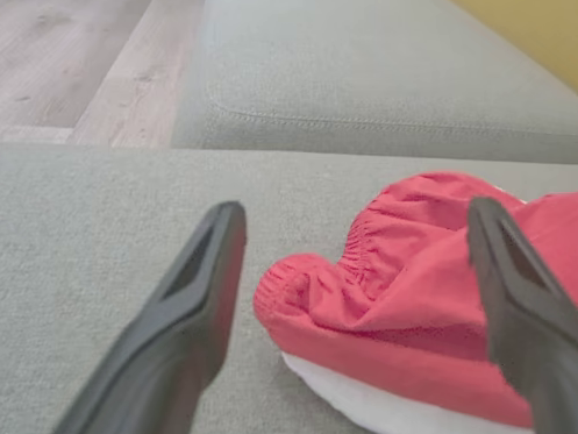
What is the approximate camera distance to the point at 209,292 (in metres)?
0.087

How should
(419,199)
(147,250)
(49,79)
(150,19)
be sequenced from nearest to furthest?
(419,199), (147,250), (49,79), (150,19)

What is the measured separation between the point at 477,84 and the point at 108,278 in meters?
0.545

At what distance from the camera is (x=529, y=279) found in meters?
0.083

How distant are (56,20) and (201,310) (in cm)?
208.1

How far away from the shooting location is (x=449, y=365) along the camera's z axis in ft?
0.746

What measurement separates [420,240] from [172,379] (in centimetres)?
22.0

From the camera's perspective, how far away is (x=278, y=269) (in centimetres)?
25.4

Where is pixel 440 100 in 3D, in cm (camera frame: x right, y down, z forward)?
(18.3, -14.0, 66.5)

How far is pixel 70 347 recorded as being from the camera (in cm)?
27.5

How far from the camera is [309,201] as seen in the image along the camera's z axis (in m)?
0.394

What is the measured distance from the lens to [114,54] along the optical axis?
1.695m

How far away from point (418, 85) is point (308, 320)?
0.509 meters

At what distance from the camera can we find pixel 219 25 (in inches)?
34.09

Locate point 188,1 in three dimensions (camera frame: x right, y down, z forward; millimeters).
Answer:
(-409, -886, 2330)

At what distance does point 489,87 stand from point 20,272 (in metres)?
0.580

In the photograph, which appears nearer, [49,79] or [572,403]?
[572,403]

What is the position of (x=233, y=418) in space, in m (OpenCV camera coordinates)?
(-0.022, 0.083, 0.247)

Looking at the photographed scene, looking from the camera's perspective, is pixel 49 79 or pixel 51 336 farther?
pixel 49 79

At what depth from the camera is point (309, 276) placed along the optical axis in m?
0.249

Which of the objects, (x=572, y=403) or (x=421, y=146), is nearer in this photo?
(x=572, y=403)

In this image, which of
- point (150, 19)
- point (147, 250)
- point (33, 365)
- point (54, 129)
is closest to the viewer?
point (33, 365)
